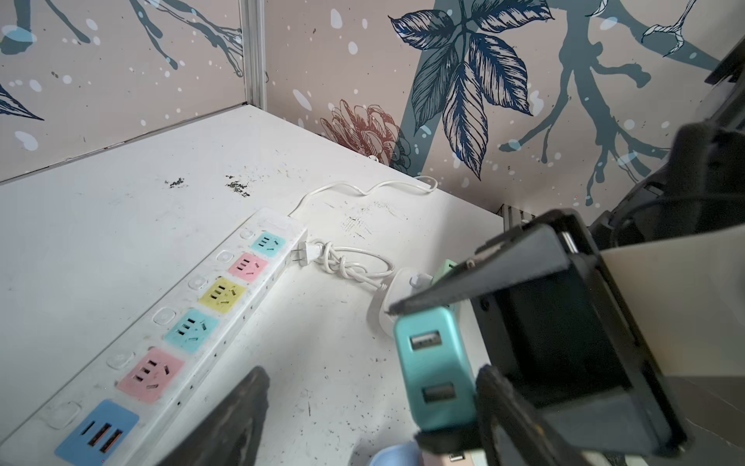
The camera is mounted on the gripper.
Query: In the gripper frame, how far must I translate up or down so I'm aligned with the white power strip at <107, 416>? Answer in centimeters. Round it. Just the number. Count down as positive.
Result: 12
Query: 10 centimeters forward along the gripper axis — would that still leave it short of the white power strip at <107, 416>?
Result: Nope.
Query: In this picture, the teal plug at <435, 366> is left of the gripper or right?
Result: right
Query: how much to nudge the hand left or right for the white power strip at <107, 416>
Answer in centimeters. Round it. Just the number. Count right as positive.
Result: -20
